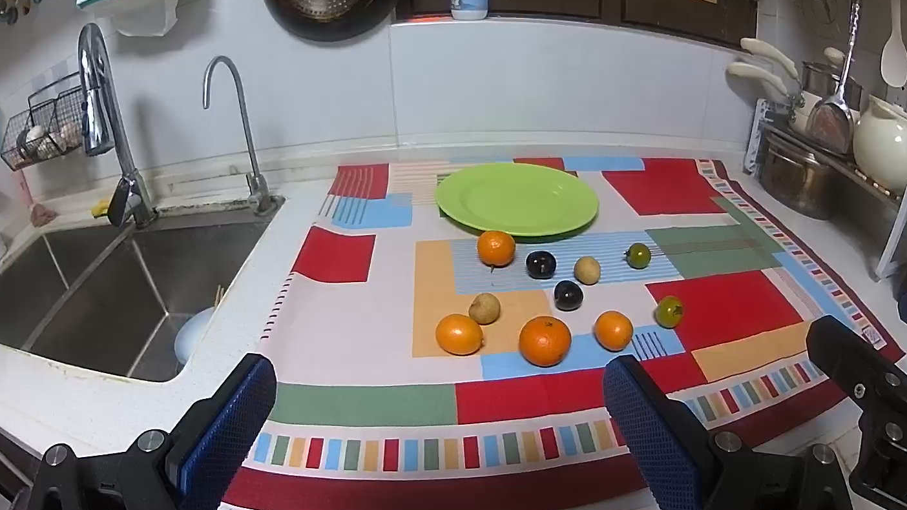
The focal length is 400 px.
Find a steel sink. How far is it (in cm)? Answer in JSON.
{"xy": [120, 284], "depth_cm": 53.9}
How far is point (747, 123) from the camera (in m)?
0.611
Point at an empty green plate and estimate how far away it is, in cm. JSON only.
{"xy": [517, 199], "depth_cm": 54.1}
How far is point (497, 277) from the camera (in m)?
0.399
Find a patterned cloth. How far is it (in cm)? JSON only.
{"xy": [734, 188], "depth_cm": 57.6}
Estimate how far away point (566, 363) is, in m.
0.298
